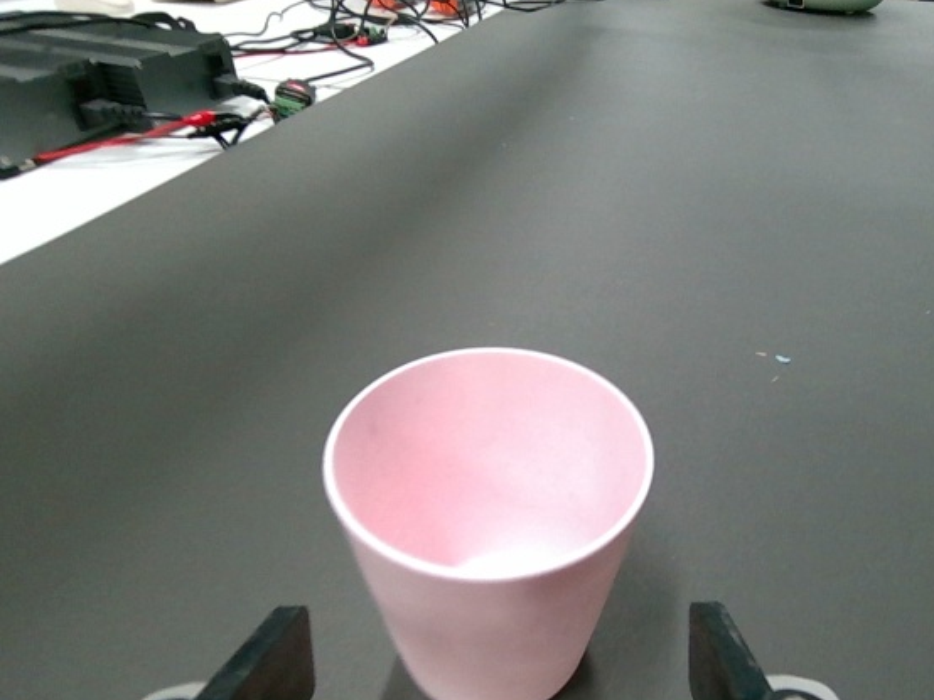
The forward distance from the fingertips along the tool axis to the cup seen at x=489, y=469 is 34 mm.
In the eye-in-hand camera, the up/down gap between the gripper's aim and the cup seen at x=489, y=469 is 39 mm up.
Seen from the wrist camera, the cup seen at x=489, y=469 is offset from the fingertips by 6 mm to the left.
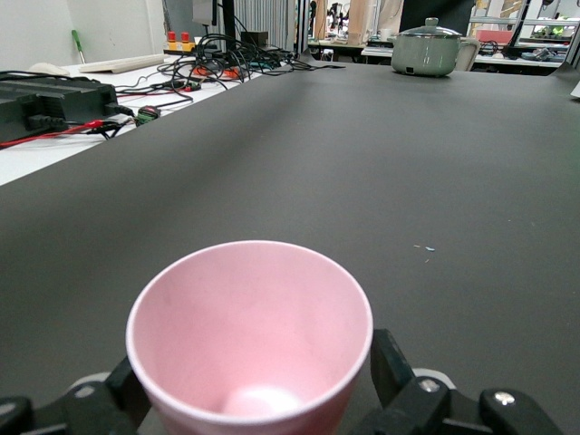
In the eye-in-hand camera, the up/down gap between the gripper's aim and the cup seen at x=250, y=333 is 14 mm up.
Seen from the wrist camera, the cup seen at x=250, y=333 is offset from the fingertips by 8 mm to the left.
